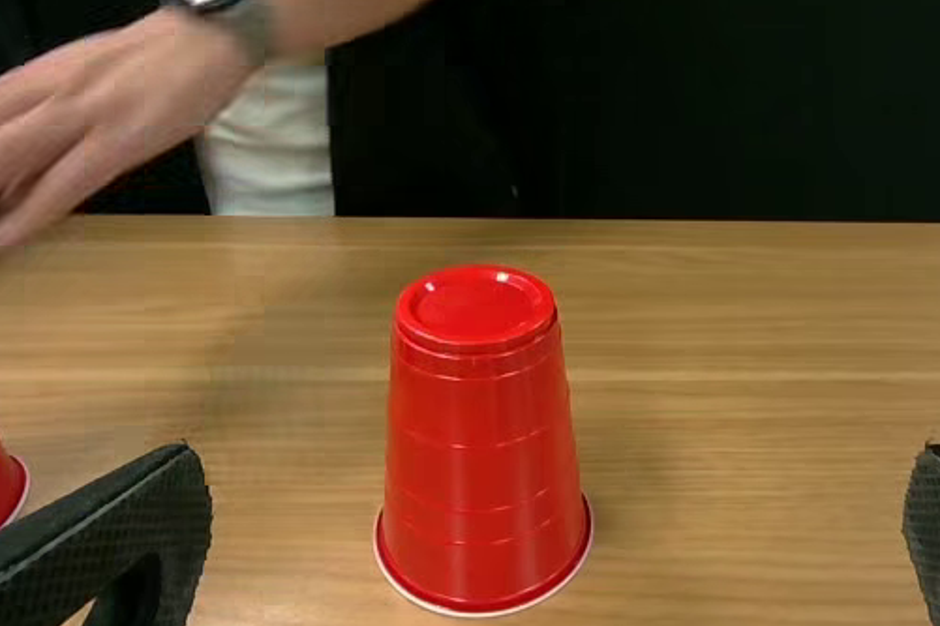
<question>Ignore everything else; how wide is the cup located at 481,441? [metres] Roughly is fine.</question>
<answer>0.08 m</answer>
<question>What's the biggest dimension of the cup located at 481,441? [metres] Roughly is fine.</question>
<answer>0.14 m</answer>
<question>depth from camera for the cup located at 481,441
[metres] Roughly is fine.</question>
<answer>0.27 m</answer>
